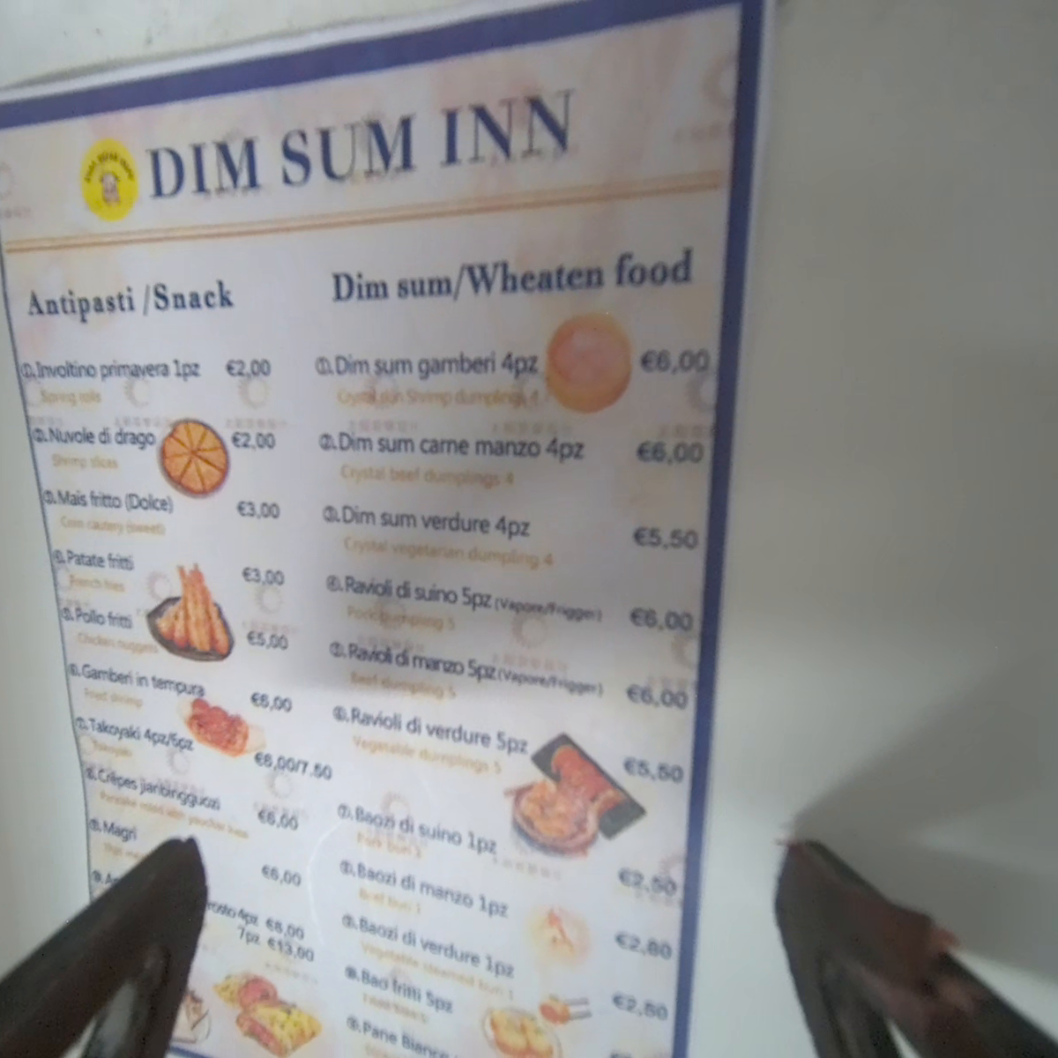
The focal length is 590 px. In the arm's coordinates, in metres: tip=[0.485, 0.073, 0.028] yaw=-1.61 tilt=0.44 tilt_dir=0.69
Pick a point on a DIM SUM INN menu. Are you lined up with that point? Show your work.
DIM SUM INN menu: pixel (374, 258)
Spot straight below the gripper: (519, 830)
Error right in the image ≈ -0.024 m
Error up in the image ≈ 0.090 m
Image right, in the arm's axes = (cos(yaw), sin(yaw)) = (cos(-1.61), sin(-1.61)) = (-0.039, -0.999)
Image up, in the arm's axes = (-sin(yaw), cos(yaw)) = (0.999, -0.039)
Move = error right · image right + error up · image up = -0.024 · (-0.039, -0.999) + 0.090 · (0.999, -0.039) = (0.091, 0.020) m
Goal = tip + move = (0.485, 0.073) + (0.091, 0.020) = (0.576, 0.093) m
Length of the move = √(0.091² + 0.020²) = 0.093 m
Lined up (within 0.02 m)? 0.093 ≥ 0.02, so no
